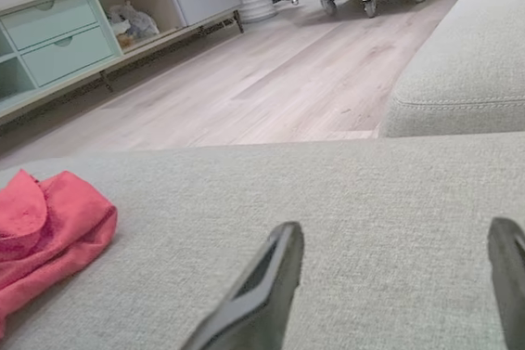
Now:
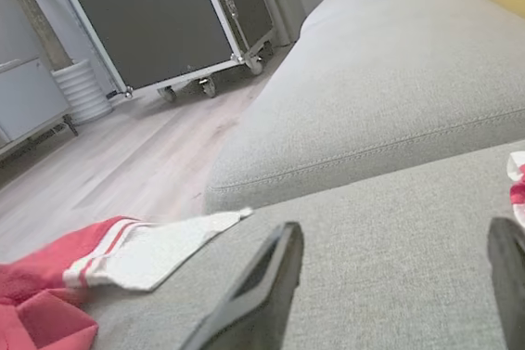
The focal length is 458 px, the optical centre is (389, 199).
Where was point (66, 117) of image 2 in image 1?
[235, 13]
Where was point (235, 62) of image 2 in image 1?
out of view
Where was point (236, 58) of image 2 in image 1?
out of view
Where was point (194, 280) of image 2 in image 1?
[426, 199]
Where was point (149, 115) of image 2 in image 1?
[309, 25]
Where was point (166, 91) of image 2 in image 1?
[329, 3]
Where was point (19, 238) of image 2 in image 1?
[183, 115]
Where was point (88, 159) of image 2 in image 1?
[249, 56]
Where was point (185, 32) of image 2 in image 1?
out of view
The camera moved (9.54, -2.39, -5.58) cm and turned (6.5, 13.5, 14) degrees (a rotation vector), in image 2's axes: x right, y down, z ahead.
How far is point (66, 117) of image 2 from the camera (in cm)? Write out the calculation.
Match in image 1: (235, 13)
Lens distortion: small
Corrected for the turn = (235, 13) rotated by (-6.5, -13.5, -14) degrees = (71, 111)
Shift in y = 111 − 117 = -6 px, too small to triangulate
Estimated depth ≈ 266.9 cm
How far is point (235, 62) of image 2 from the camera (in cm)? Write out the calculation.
Match in image 1: out of view, so can't triangulate
Estimated depth ≈ 244.2 cm
